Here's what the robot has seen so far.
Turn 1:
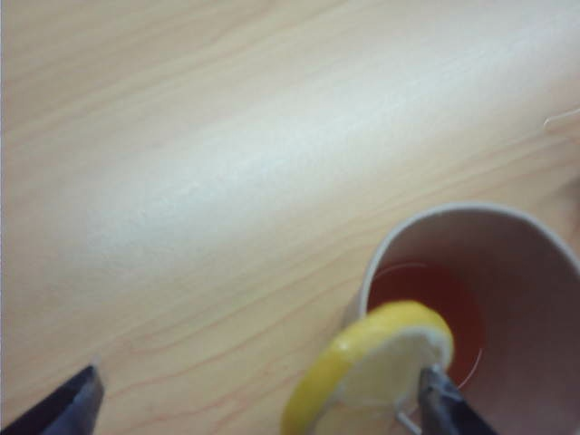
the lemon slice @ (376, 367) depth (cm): 9.8
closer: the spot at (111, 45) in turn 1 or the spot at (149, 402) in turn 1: spot at (149, 402) in turn 1
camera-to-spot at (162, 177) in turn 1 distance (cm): 22.3
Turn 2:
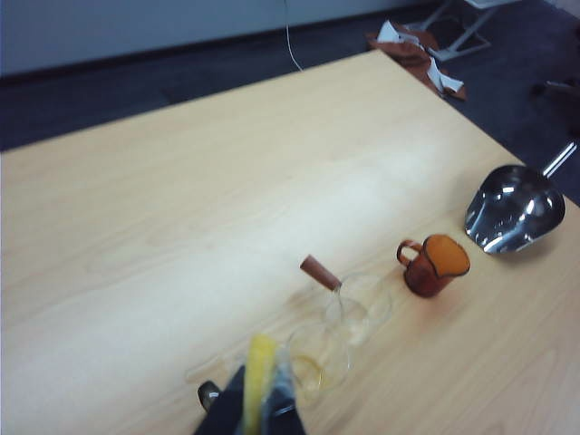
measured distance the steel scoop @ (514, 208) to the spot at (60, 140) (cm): 65.8
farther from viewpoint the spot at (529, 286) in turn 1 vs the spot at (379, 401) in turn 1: spot at (529, 286) in turn 1
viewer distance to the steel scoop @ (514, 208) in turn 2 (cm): 65.5
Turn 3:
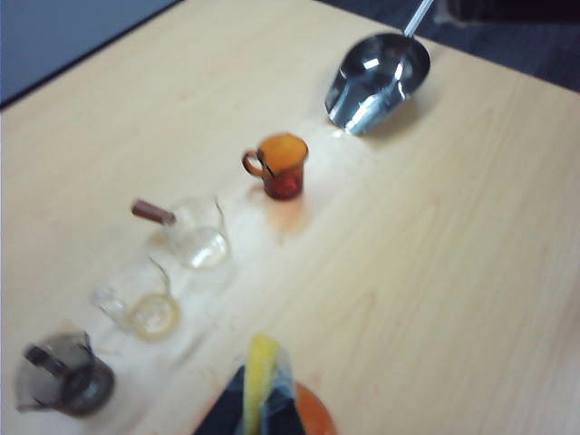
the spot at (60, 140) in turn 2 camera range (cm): 51.3
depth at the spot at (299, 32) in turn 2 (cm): 246.8
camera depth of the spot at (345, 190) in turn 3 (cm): 51.1
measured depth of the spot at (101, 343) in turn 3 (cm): 39.9
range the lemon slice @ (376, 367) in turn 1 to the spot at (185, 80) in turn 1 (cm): 20.2
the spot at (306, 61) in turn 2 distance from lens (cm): 230.4
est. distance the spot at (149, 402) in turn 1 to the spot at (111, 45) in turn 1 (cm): 19.9
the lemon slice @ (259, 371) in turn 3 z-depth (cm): 9.8
